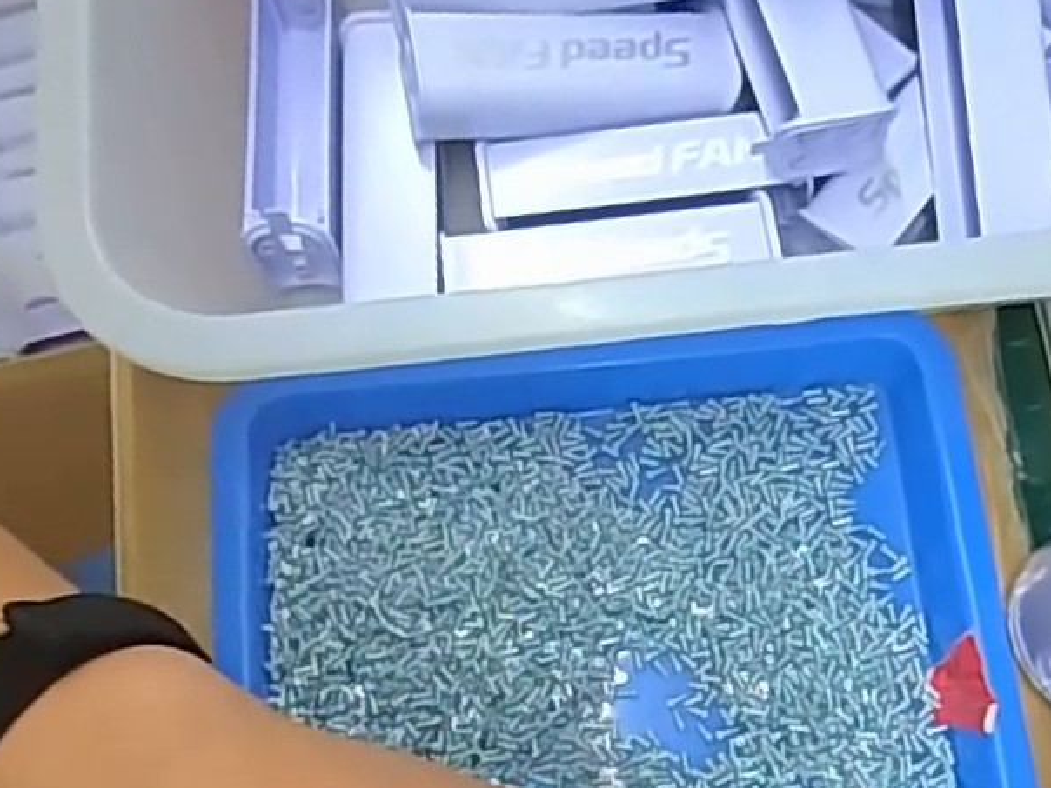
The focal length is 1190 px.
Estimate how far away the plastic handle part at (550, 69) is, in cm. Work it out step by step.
Edges: (405, 77), (742, 75)
Physical size ≈ 10.4 cm
Apparent size = √((742 - 405)² + (77 - 75)²) = 337 px
Depth = focal length × physical size / apparent size = 1190 × 10.4 / 337 = 36.7 cm
